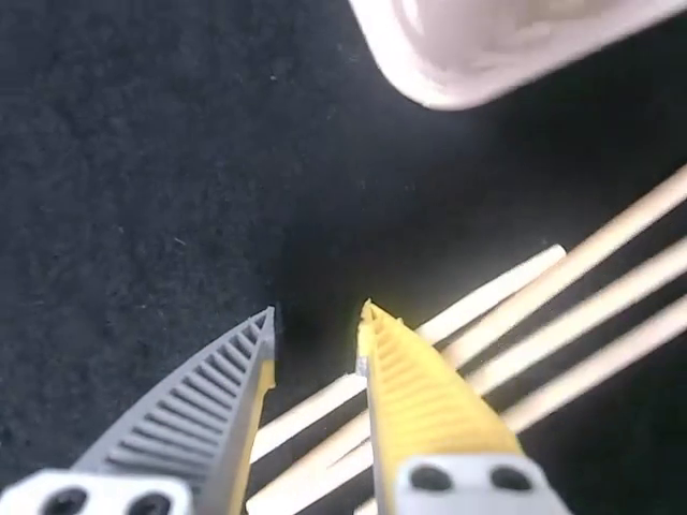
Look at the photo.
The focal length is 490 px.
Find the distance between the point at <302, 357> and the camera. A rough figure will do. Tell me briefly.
I'd estimate 134 millimetres.
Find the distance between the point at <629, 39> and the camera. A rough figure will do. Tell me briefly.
I'd estimate 118 millimetres.
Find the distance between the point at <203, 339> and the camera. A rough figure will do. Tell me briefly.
I'd estimate 133 millimetres.
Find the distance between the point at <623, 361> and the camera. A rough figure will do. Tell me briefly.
I'd estimate 129 millimetres.
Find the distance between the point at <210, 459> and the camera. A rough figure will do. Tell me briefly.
I'd estimate 82 millimetres.
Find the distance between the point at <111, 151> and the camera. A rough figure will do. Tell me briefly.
I'd estimate 126 millimetres.
